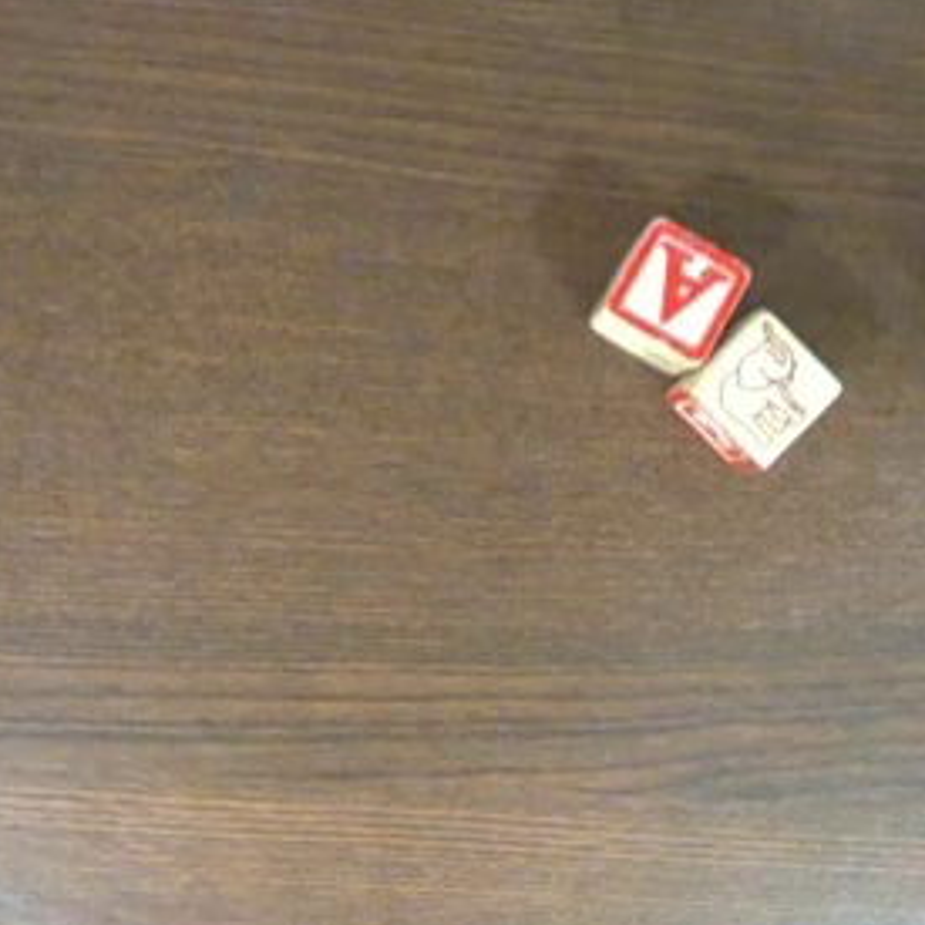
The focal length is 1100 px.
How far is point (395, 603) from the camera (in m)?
0.306
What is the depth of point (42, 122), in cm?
31.2
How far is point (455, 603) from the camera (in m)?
0.307
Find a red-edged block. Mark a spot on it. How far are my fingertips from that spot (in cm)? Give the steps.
Where the fingertips would meet: pixel (490, 787), depth ≈ 9.5 cm
Red-edged block: pixel (667, 311), depth ≈ 28.6 cm
Forward = object depth − fingertip depth = 28.6 − 9.5 = 19.1 cm
Right of the fingertips ≈ 4.4 cm
Down from the fingertips ≈ -5.7 cm
Total distance = √(forward² + right² + down²) = √(19.1² + 4.4² + (-5.7)²) = 20.4 cm
